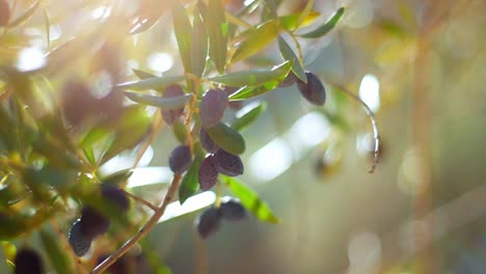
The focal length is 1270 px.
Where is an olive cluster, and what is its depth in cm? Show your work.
Location: (96, 220)
Opposite edges: (73, 249), (120, 189)
Span in pixels = sqrt((120 - 73)^2 + (249 - 189)^2) = 76 px
Physical span ≈ 4.1 cm
Distance = focal length * physical span / span in pixels = 1270 * 4.1 / 76 = 68.5 cm
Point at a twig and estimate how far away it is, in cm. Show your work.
Location: (372, 120)
Opposite edges: (339, 84), (377, 164)
Span in pixels = sqrt((377 - 339)^2 + (164 - 84)^2) = 89 px
Physical span ≈ 5.0 cm
Distance = focal length * physical span / span in pixels = 1270 * 5.0 / 89 = 71.3 cm
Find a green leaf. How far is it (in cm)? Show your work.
Location: (254, 76)
Opposite edges: (210, 80), (289, 71)
Span in pixels = sqrt((289 - 210)^2 + (80 - 71)^2) = 80 px
Physical span ≈ 4.1 cm
Distance = focal length * physical span / span in pixels = 1270 * 4.1 / 80 = 65.1 cm
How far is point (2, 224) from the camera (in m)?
0.607
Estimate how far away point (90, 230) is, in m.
0.682
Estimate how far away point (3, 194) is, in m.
0.635
